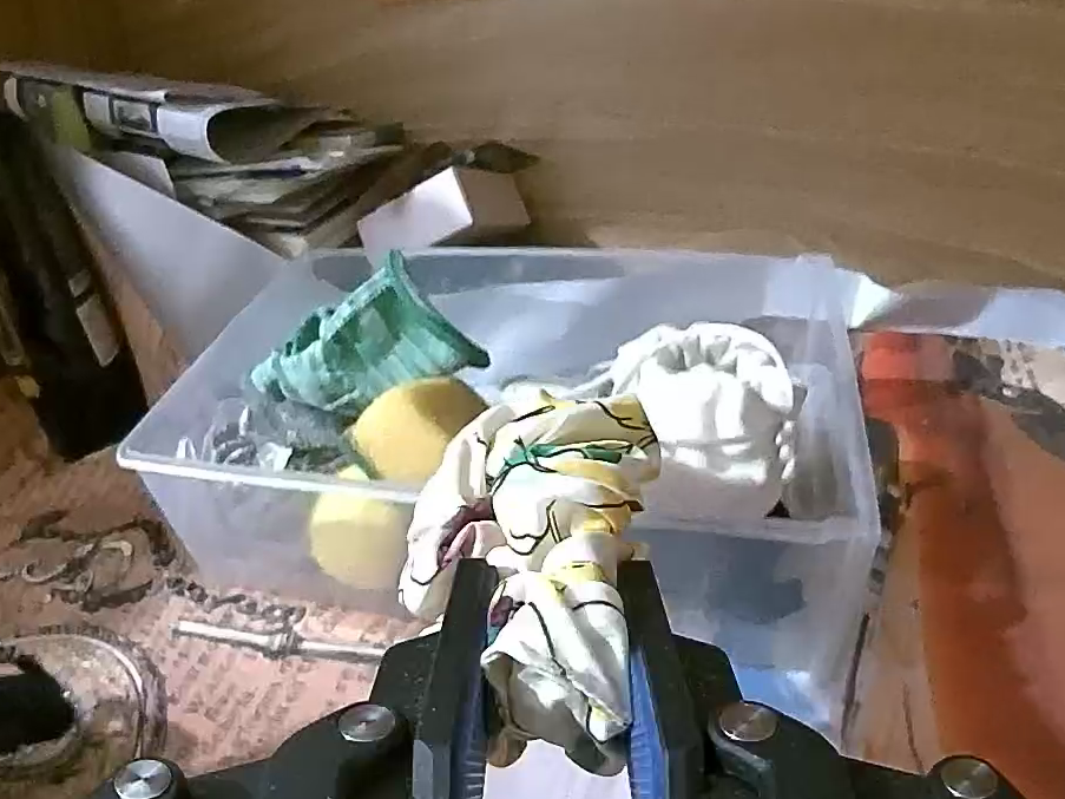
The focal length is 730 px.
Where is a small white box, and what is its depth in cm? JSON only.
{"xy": [462, 203], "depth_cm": 37.0}
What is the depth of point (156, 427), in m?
0.254
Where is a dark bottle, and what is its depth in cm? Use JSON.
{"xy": [18, 235], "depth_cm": 32.0}
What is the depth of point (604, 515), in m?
0.122
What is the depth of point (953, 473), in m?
0.293
